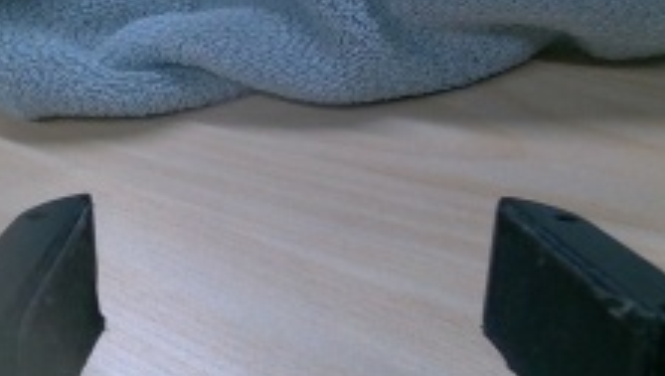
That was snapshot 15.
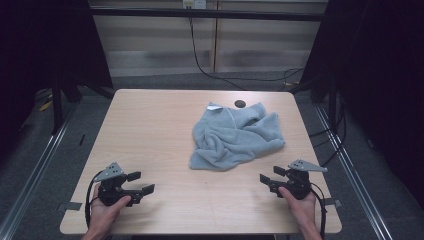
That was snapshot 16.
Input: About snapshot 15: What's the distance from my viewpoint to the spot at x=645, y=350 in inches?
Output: about 2.8in
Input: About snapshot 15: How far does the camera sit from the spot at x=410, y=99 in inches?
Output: about 7.8in
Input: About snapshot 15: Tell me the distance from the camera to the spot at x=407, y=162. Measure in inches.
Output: about 7.2in
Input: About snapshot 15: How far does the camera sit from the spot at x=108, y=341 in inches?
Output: about 6.0in
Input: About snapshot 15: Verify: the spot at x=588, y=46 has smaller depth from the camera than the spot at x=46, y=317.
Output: no
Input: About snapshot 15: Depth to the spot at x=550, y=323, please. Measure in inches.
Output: about 3.4in
